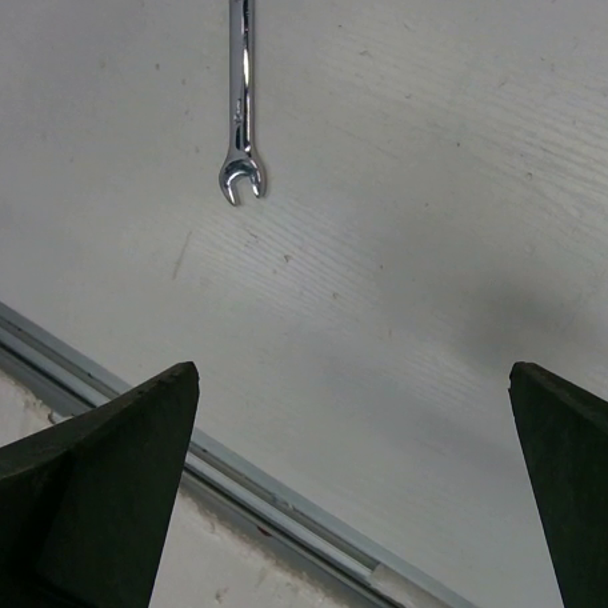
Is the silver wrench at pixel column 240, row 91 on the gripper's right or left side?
left
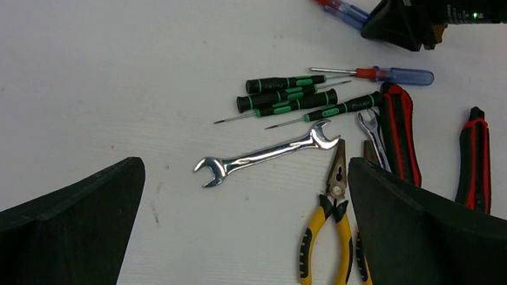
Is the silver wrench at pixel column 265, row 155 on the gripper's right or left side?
right
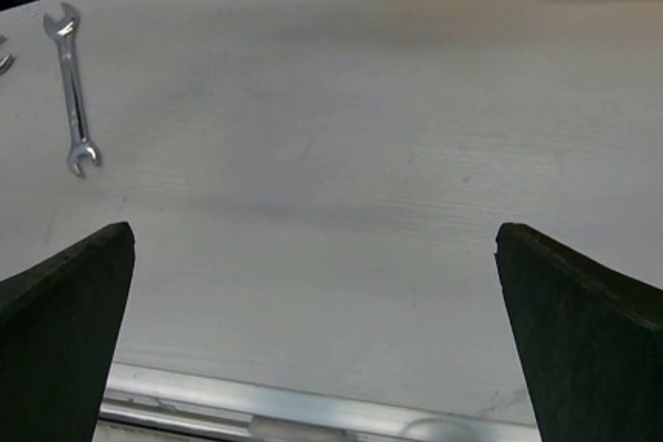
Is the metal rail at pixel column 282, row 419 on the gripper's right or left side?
left
